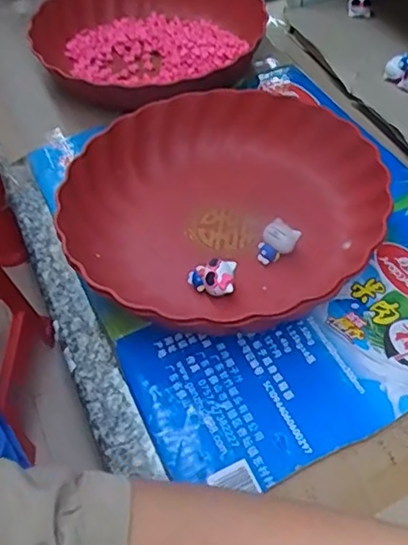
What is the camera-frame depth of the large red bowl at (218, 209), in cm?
46.6
